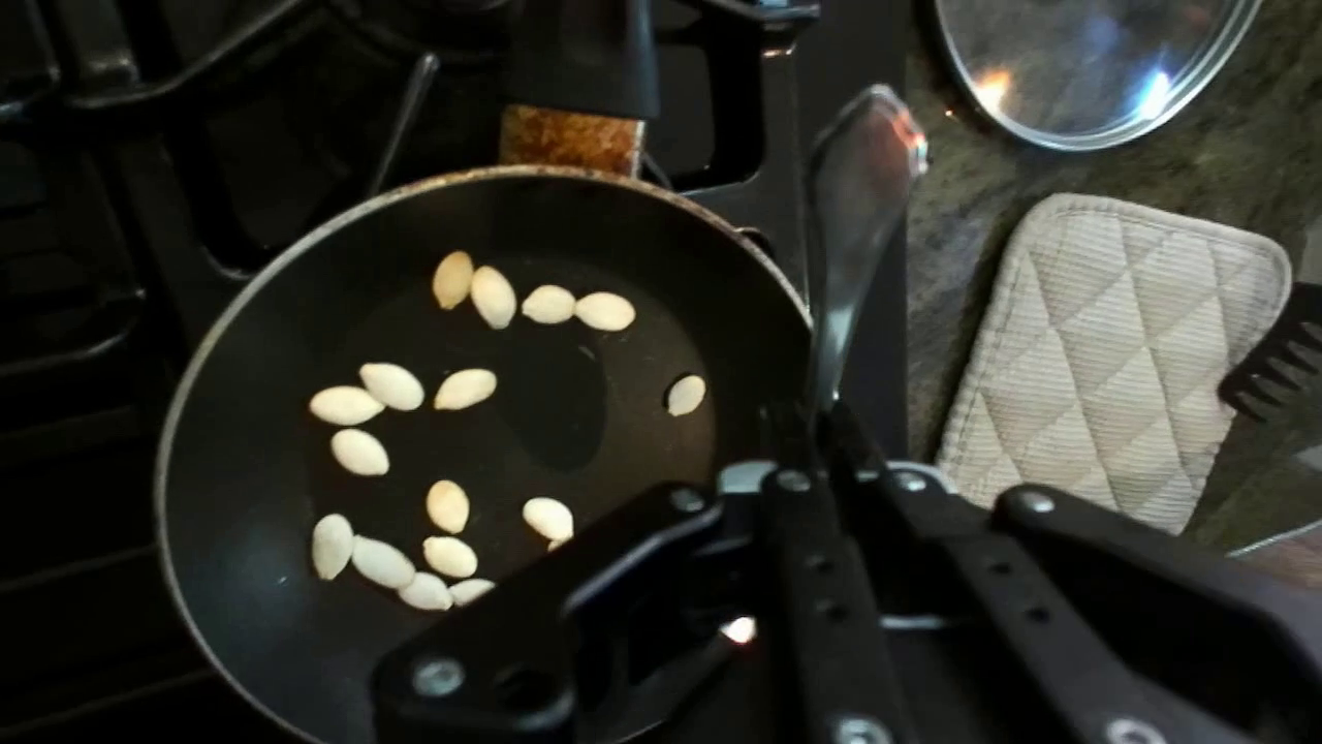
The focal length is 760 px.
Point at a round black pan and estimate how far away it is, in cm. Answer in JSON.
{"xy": [571, 437], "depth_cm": 26.4}
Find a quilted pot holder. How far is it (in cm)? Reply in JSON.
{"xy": [1140, 292], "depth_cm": 40.0}
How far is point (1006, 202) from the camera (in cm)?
36.7
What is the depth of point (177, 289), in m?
0.243
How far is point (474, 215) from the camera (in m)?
0.214
